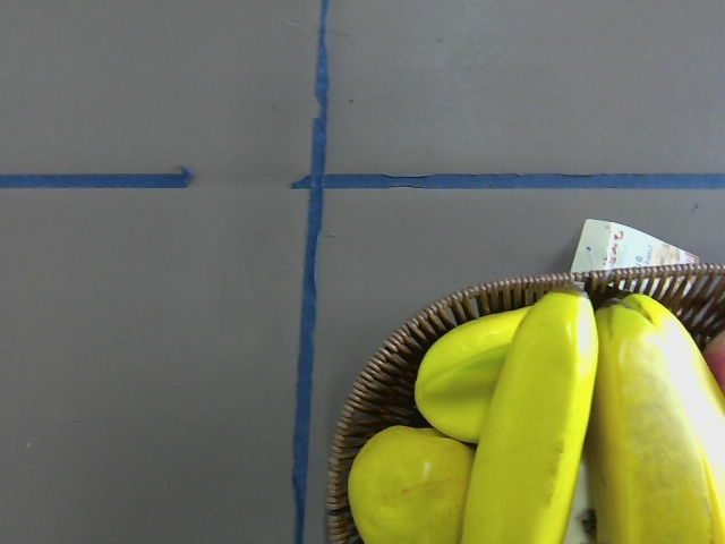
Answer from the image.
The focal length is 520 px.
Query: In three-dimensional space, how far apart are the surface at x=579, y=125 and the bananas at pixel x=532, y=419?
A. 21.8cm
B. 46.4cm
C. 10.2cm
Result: A.
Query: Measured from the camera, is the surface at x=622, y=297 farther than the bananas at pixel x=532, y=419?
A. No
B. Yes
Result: B.
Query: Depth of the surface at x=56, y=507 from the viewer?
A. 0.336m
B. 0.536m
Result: A.
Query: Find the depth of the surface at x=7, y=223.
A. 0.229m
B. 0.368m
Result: B.
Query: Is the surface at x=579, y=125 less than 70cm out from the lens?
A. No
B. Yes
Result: B.
